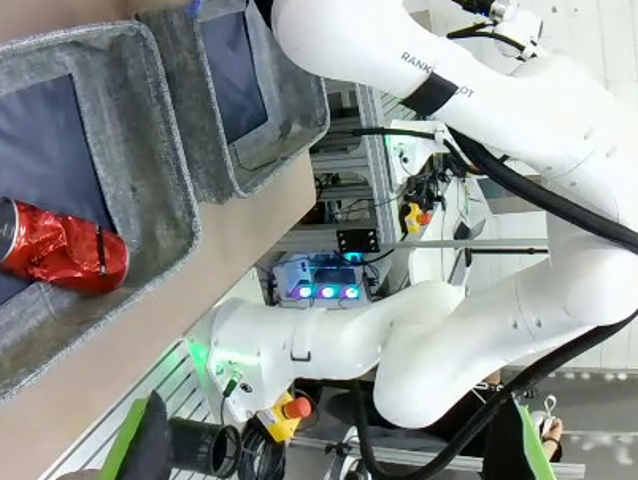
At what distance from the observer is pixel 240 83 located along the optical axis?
2.513 ft

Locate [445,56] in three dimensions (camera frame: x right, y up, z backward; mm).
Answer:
(100, 144, -431)

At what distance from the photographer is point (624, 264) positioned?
1.580 ft

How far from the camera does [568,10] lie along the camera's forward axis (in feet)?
7.905

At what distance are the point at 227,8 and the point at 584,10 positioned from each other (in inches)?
90.94

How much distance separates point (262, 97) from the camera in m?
0.807

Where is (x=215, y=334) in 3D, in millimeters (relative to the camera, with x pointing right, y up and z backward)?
(-162, -147, -882)

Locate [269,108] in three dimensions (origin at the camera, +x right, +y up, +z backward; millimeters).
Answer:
(-70, 189, -814)

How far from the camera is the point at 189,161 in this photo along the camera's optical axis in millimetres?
608

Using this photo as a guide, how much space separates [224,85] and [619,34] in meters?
2.402

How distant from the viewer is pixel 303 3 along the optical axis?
1.343 feet

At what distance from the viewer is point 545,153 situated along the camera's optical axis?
0.461m

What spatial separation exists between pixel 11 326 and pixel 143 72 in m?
0.261

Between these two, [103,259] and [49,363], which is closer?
[49,363]

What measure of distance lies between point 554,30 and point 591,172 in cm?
238.5

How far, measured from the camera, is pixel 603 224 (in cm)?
47.3

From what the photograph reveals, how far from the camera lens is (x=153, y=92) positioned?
0.513 m

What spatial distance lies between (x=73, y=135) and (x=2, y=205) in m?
0.122

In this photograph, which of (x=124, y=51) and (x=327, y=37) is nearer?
(x=327, y=37)

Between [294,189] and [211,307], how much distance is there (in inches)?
10.08

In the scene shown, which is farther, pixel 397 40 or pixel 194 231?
pixel 194 231
